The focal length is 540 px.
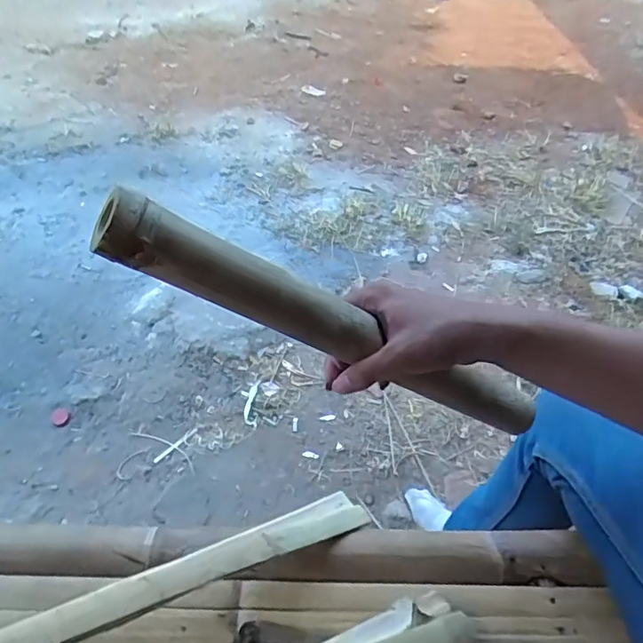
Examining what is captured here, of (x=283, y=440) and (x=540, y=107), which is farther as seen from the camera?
(x=540, y=107)

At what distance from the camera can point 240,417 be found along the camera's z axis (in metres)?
1.32

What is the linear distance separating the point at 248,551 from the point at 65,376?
111.2 cm

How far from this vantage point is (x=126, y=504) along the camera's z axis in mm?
1164

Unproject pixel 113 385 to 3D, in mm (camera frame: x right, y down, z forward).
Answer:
(-524, 160, 1360)

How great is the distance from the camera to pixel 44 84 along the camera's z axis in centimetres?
239.1

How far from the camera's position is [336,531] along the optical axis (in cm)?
50.8

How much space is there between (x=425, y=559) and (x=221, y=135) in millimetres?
1930

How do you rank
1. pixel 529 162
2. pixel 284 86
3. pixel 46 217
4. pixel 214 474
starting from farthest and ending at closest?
pixel 284 86
pixel 529 162
pixel 46 217
pixel 214 474

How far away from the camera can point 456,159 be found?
216.3cm

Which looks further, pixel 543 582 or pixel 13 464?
pixel 13 464

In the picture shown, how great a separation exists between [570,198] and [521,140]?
0.42 m

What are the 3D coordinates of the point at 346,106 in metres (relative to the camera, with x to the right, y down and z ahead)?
(0.111, -0.940, 2.359)

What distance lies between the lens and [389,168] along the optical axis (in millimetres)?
2056

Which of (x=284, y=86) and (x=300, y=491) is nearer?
(x=300, y=491)

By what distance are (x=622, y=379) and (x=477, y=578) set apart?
233mm

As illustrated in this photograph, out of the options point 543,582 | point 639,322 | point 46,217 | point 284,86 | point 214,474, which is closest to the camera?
point 543,582

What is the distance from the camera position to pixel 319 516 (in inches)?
20.68

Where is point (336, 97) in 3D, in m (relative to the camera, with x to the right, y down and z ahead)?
(0.065, -1.000, 2.410)

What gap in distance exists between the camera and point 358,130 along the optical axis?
90.99 inches

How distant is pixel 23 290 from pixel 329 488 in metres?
1.05

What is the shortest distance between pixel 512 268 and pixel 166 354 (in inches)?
42.27

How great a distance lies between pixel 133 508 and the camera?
3.788 feet
